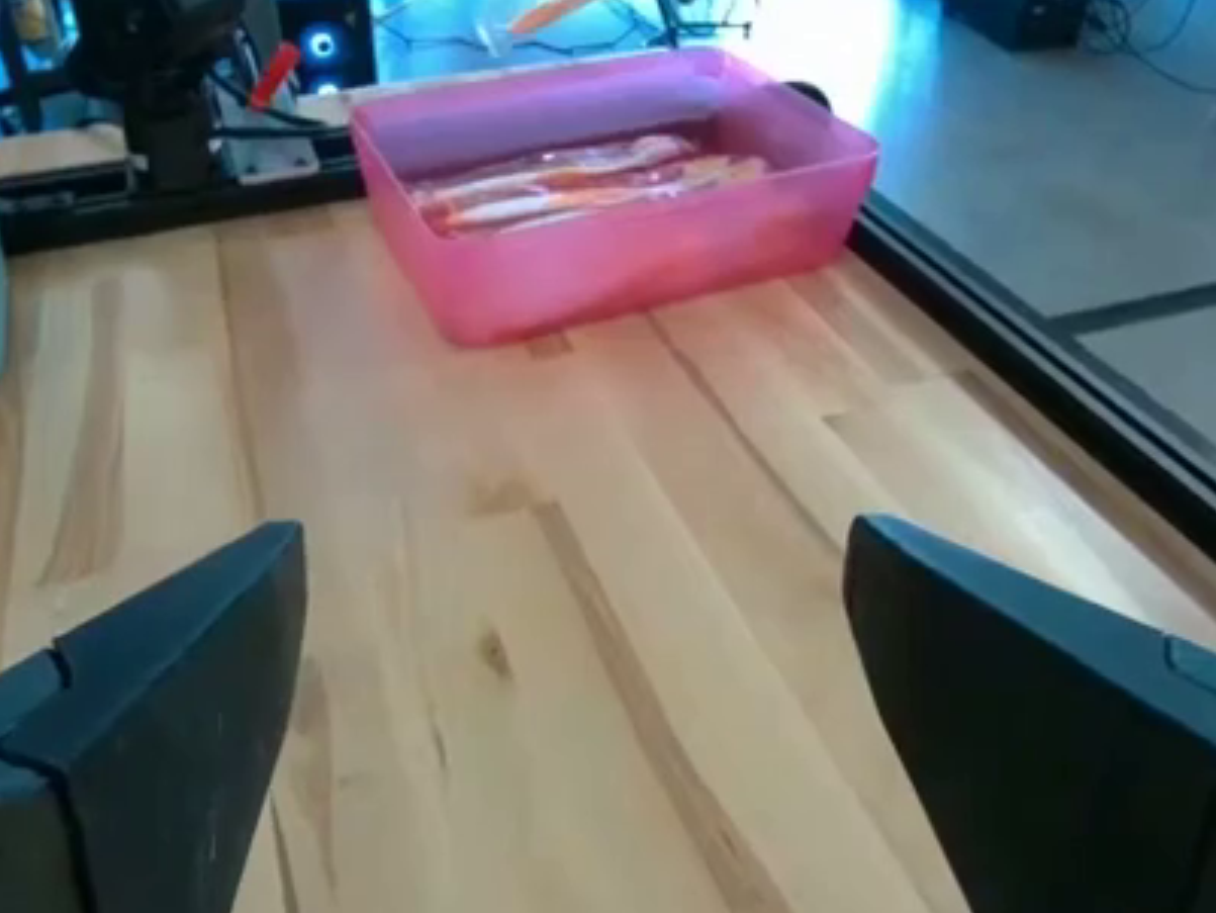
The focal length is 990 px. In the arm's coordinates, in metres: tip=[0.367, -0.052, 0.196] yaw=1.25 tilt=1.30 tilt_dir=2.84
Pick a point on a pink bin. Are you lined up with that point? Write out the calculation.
Pink bin: at (523, 283)
Where the gripper would land if lowered vertically: below the picture
Gap right in the picture ≈ -0.016 m
Gap up in the picture ≈ 0.343 m
Picture right, in the arm's axes = (cos(yaw), sin(yaw)) = (cos(1.25), sin(1.25)) = (0.315, 0.949)
Picture up, in the arm's axes = (-sin(yaw), cos(yaw)) = (-0.949, 0.315)
Move = gap right × picture right + gap up × picture up = -0.016 × (0.315, 0.949) + 0.343 × (-0.949, 0.315) = (-0.331, 0.093) m
Goal = tip + move = (0.367, -0.052) + (-0.331, 0.093) = (0.036, 0.041) m
Distance to move = √((-0.331)² + 0.093²) = 0.344 m
Lined up (within 0.02 m)? 0.344 ≥ 0.02, so no
